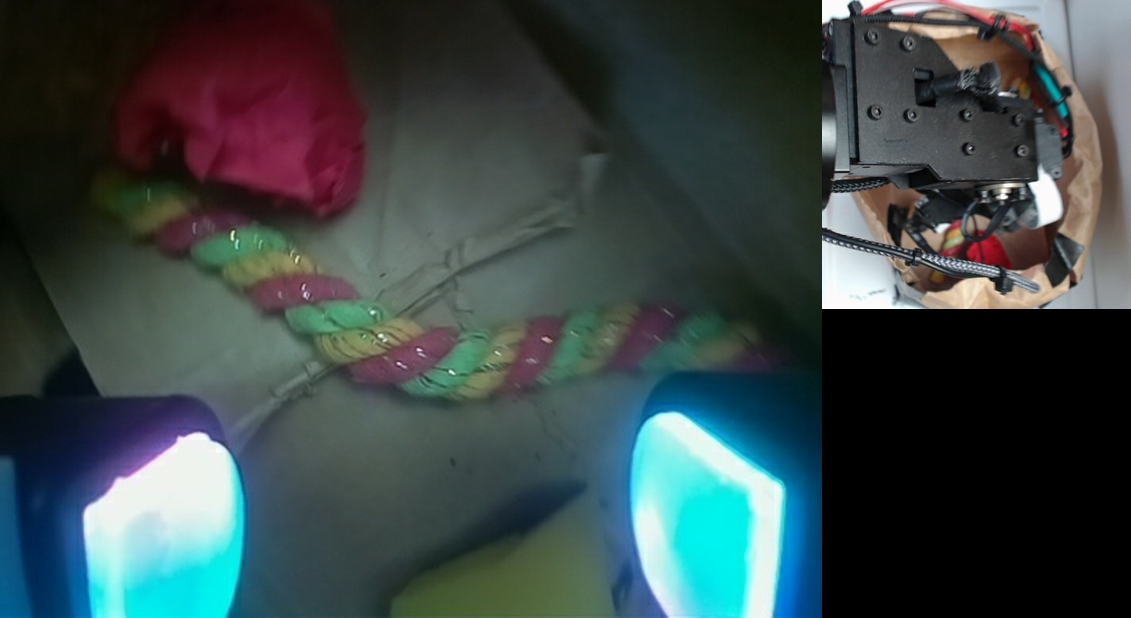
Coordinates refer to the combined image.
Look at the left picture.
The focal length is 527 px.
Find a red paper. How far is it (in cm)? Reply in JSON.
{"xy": [247, 110], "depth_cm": 10.8}
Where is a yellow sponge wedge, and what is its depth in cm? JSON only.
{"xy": [511, 570], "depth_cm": 12.4}
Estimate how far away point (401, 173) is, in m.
0.152
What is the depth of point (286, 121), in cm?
11.2
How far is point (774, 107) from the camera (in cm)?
11.8
